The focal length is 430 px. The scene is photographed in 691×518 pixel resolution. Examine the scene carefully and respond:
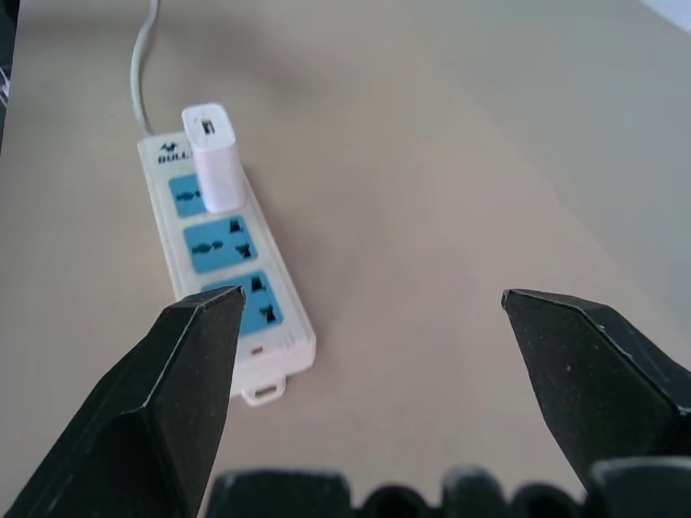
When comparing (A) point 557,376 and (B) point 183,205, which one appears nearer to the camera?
(A) point 557,376

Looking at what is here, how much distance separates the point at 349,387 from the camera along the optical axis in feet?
0.733

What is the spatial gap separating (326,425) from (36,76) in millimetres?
363

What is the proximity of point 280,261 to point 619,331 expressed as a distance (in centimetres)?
17.0

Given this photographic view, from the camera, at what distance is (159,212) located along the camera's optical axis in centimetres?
23.2

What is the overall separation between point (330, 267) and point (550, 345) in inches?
7.46

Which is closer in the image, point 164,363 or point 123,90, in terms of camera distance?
point 164,363

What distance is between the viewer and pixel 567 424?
0.079 metres

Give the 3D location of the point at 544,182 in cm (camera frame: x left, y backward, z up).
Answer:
(-17.0, -35.3, 6.3)

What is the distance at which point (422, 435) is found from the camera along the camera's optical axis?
213mm

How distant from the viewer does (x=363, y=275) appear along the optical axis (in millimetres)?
267

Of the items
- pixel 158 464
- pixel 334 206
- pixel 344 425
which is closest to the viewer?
pixel 158 464

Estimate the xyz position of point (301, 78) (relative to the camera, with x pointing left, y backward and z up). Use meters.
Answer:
(0.035, -0.399, 0.169)

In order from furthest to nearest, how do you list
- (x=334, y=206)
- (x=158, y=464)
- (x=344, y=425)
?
(x=334, y=206)
(x=344, y=425)
(x=158, y=464)

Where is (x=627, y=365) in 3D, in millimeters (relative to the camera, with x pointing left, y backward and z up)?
(-44, -64, -16)

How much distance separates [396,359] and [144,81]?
1.029 ft

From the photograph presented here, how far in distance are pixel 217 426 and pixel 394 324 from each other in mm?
176

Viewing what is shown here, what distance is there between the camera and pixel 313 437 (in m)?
0.206

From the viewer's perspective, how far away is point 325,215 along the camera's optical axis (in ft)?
0.957

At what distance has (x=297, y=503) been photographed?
0.047 metres

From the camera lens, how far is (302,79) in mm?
398

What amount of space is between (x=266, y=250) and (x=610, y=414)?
7.04 inches

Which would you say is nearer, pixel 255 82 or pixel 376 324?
pixel 376 324
